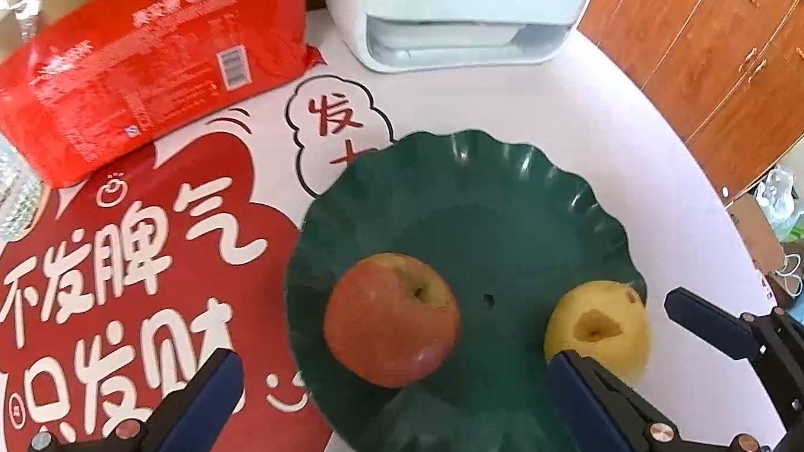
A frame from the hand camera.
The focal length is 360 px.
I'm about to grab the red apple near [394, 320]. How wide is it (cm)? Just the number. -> 6.4
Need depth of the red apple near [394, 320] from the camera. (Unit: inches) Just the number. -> 6.3
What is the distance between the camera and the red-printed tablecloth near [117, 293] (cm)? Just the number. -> 20.6
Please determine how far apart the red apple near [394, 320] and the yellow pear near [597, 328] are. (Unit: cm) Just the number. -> 11.3
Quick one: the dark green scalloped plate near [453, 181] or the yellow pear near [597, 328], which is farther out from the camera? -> dark green scalloped plate
